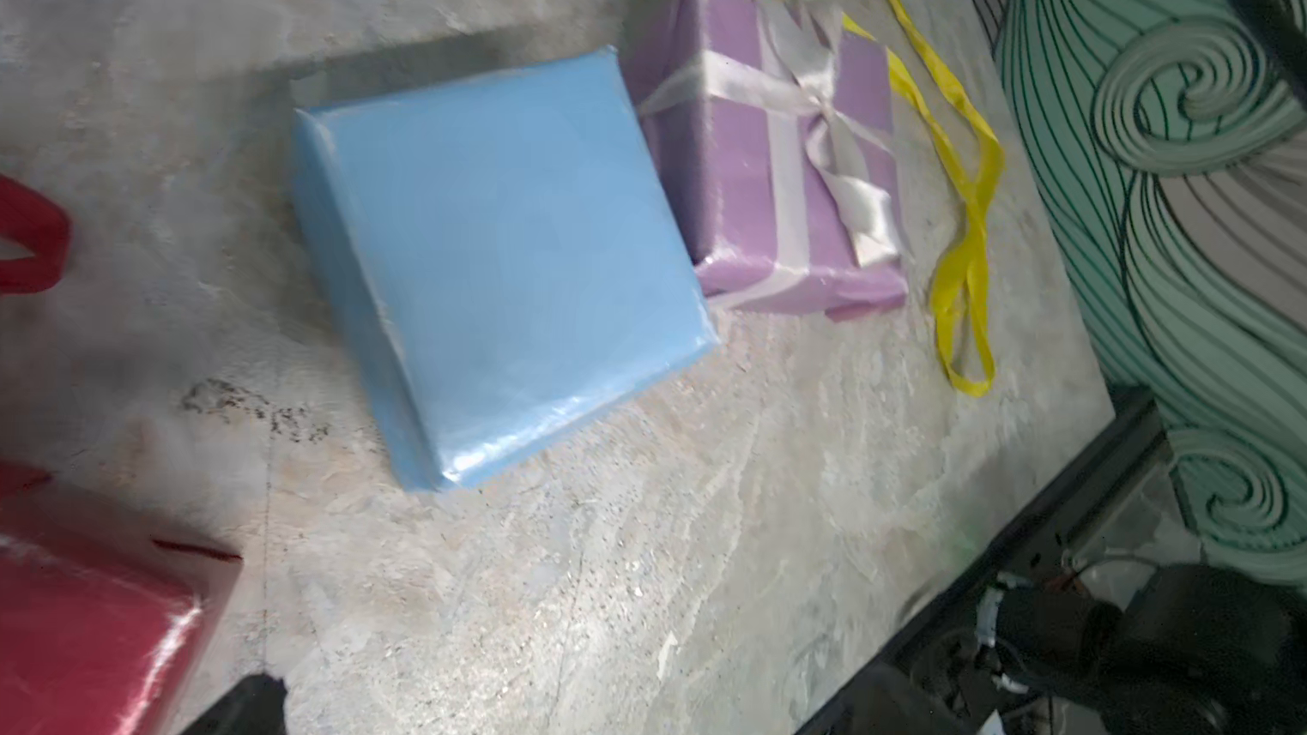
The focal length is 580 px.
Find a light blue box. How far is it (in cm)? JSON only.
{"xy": [479, 197], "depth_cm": 21.2}
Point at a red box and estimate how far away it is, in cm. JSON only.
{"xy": [4, 694], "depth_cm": 14.7}
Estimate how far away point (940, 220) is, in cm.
45.6
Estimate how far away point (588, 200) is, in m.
0.230
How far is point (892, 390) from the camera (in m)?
0.406
